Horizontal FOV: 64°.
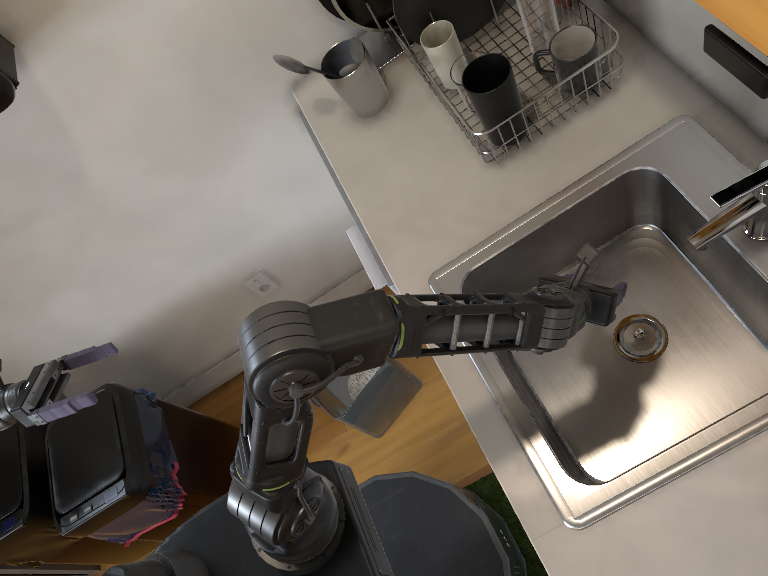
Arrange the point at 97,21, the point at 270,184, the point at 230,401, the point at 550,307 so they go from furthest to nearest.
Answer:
the point at 230,401
the point at 270,184
the point at 97,21
the point at 550,307

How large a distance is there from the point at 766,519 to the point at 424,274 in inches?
24.68

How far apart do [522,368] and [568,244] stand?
0.248 metres

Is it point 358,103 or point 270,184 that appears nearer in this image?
point 358,103

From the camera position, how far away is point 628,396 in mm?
1071

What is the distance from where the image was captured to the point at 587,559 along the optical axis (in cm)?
84.9

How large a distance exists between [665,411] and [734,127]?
48.0cm

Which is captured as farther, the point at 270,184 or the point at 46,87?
the point at 270,184

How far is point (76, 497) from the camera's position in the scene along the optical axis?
64.62 inches

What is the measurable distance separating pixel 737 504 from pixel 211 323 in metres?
1.655

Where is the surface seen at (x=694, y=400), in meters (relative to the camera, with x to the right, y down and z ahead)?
(0.516, 0.187, 1.027)

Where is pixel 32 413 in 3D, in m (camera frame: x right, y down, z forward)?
(-0.593, 0.212, 1.041)

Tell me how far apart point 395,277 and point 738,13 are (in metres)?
0.781

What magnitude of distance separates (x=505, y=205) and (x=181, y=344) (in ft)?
4.536

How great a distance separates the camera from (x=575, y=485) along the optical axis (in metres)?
0.889

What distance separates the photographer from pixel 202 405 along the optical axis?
237.8 centimetres

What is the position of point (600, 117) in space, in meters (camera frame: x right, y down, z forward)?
(0.390, -0.307, 1.114)

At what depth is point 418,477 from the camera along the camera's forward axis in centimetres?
166.9

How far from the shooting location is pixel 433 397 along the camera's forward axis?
2010mm

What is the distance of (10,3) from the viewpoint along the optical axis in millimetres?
1122

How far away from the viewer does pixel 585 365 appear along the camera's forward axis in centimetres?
112.1

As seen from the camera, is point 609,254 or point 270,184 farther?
point 270,184

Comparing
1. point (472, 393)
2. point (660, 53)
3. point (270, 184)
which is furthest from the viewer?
point (270, 184)
